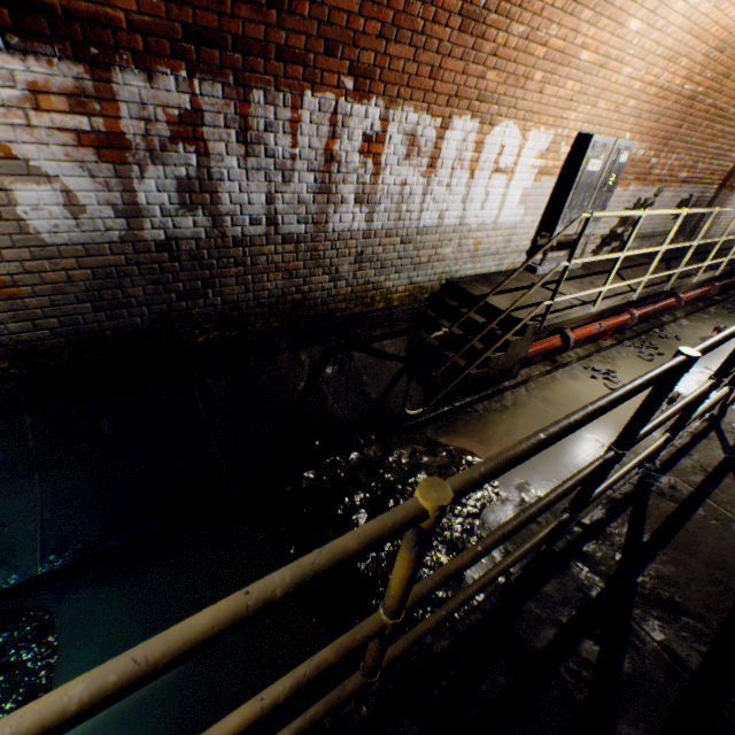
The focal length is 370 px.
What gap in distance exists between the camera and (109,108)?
7.93 ft

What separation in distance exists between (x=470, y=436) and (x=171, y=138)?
150 inches

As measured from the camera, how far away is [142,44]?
91.2 inches

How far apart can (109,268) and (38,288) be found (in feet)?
1.60

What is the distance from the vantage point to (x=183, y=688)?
2096 millimetres

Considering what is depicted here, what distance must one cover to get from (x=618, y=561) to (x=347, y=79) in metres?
3.92

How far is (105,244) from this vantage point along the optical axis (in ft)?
9.26

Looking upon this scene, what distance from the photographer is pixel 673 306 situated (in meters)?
7.31

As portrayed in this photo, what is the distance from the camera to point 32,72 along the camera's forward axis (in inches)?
84.8

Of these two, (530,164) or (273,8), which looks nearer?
(273,8)

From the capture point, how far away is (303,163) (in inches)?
129

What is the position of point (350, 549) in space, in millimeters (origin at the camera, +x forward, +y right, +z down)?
(597, -27, 296)

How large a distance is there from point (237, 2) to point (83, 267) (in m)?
2.14

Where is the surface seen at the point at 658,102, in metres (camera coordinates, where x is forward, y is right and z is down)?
(5.43, 4.30, -3.91)

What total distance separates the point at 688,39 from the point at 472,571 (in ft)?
21.9

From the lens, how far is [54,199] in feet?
8.28

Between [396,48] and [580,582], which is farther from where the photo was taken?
[396,48]

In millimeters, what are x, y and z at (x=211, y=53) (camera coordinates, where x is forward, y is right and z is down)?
(2516, -1065, -2150)

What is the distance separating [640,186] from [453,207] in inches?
186

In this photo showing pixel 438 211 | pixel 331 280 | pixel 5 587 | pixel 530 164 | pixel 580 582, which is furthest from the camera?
pixel 530 164

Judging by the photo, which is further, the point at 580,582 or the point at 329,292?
the point at 329,292

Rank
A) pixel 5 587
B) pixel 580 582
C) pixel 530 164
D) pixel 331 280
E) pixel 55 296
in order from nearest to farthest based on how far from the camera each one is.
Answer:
pixel 580 582 < pixel 5 587 < pixel 55 296 < pixel 331 280 < pixel 530 164

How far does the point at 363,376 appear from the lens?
435cm
